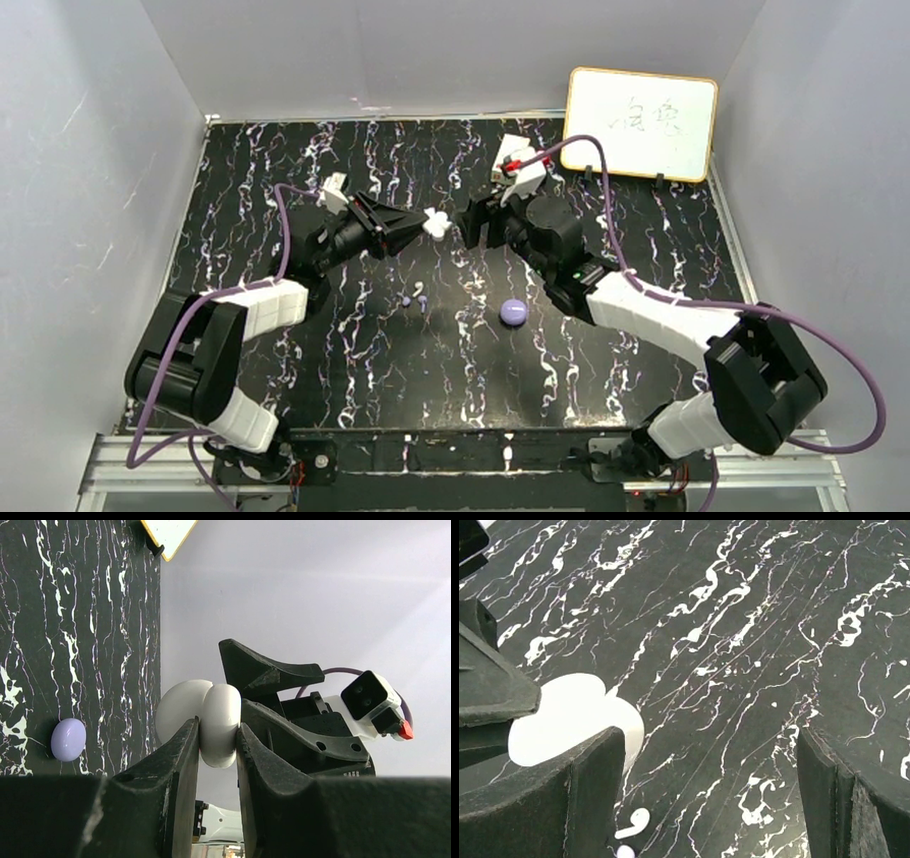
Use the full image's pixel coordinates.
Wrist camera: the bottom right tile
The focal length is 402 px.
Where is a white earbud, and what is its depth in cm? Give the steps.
Location: (633, 823)
Edges: (623, 838), (648, 810)
Apparent size = sqrt((648 - 623)^2 + (838 - 810)^2) = 38 px
Physical size: about 2.9 cm
Distance from the camera = focal length * physical size / apparent size = 402 * 2.9 / 38 = 30.7 cm
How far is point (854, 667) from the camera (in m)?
0.377
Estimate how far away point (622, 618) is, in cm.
46.2
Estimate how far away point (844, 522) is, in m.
0.478
